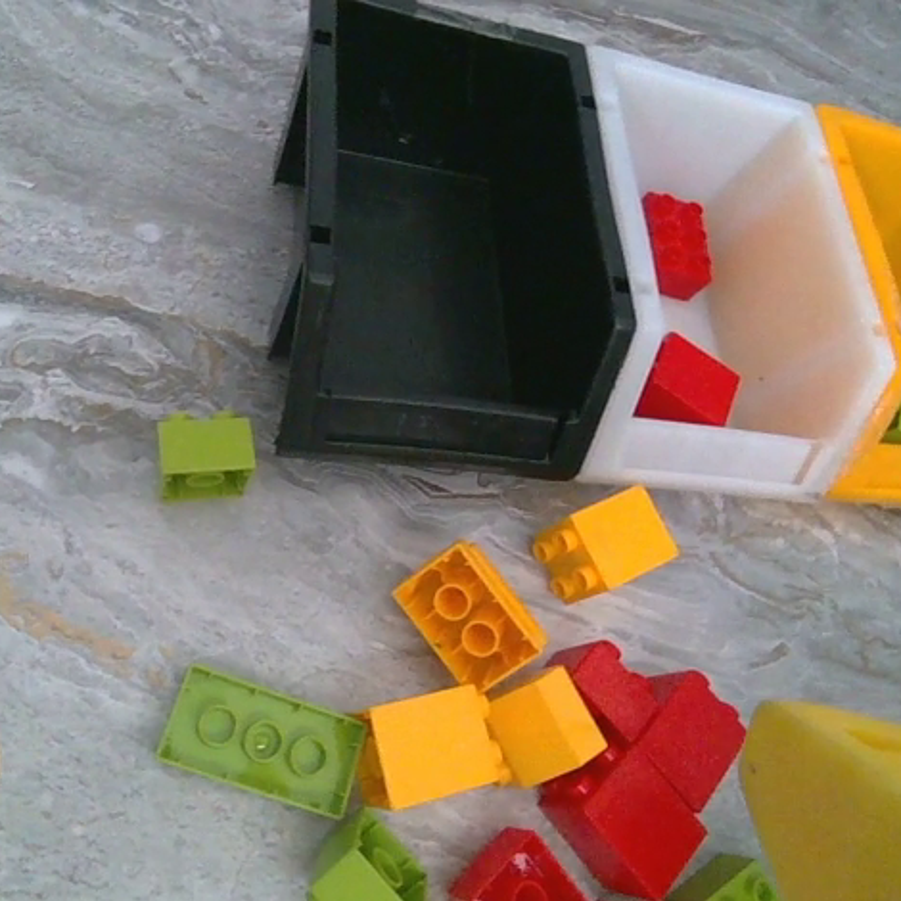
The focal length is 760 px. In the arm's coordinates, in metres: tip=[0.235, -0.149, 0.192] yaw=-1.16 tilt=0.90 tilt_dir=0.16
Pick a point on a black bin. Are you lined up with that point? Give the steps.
Black bin: pixel (455, 321)
Where the gripper would land, going straight down: (210, 775)
Error right in the image ~ 0.096 m
Error up in the image ~ 0.192 m
Image right, in the arm's axes = (cos(yaw), sin(yaw)) = (cos(-1.16), sin(-1.16)) = (0.399, -0.917)
Image up, in the arm's axes = (-sin(yaw), cos(yaw)) = (0.917, 0.399)
Move = error right * image right + error up * image up = 0.096 * (0.399, -0.917) + 0.192 * (0.917, 0.399) = (0.214, -0.011) m
Goal = tip + move = (0.235, -0.149) + (0.214, -0.011) = (0.449, -0.160) m
Length of the move = sqrt(0.214**2 + (-0.011)**2) = 0.214 m
Lined up (within 0.02 m)? 0.214 >= 0.02, so no
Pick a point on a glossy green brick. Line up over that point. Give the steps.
Glossy green brick: pixel (238, 733)
Where the gripper would land, going straight down: (210, 775)
Error right in the image ~ 0.008 m
Error up in the image ~ 0.014 m
Image right, in the arm's axes = (cos(yaw), sin(yaw)) = (cos(-1.16), sin(-1.16)) = (0.399, -0.917)
Image up, in the arm's axes = (-sin(yaw), cos(yaw)) = (0.917, 0.399)
Move = error right * image right + error up * image up = 0.008 * (0.399, -0.917) + 0.014 * (0.917, 0.399) = (0.016, -0.002) m
Goal = tip + move = (0.235, -0.149) + (0.016, -0.002) = (0.251, -0.151) m
Length of the move = sqrt(0.016**2 + (-0.002)**2) = 0.016 m
Lined up to begin with (within 0.02 m)? 0.016 < 0.02, so yes
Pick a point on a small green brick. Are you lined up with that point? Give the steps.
Small green brick: pixel (207, 461)
Where the gripper would land, going straight down: (210, 775)
Error right in the image ~ -0.011 m
Error up in the image ~ 0.098 m
Image right, in the arm's axes = (cos(yaw), sin(yaw)) = (cos(-1.16), sin(-1.16)) = (0.399, -0.917)
Image up, in the arm's axes = (-sin(yaw), cos(yaw)) = (0.917, 0.399)
Move = error right * image right + error up * image up = -0.011 * (0.399, -0.917) + 0.098 * (0.917, 0.399) = (0.085, 0.049) m
Goal = tip + move = (0.235, -0.149) + (0.085, 0.049) = (0.320, -0.100) m
Length of the move = sqrt(0.085**2 + 0.049**2) = 0.098 m
Lined up (within 0.02 m)? 0.098 >= 0.02, so no
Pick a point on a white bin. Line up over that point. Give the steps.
White bin: pixel (788, 311)
Where the gripper would land, going straight down: (210, 775)
Error right in the image ~ 0.241 m
Error up in the image ~ 0.195 m
Image right, in the arm's axes = (cos(yaw), sin(yaw)) = (cos(-1.16), sin(-1.16)) = (0.399, -0.917)
Image up, in the arm's axes = (-sin(yaw), cos(yaw)) = (0.917, 0.399)
Move = error right * image right + error up * image up = 0.241 * (0.399, -0.917) + 0.195 * (0.917, 0.399) = (0.275, -0.143) m
Goal = tip + move = (0.235, -0.149) + (0.275, -0.143) = (0.510, -0.292) m
Length of the move = sqrt(0.275**2 + (-0.143)**2) = 0.310 m
Lined up to begin with (within 0.02 m)? 0.310 >= 0.02, so no
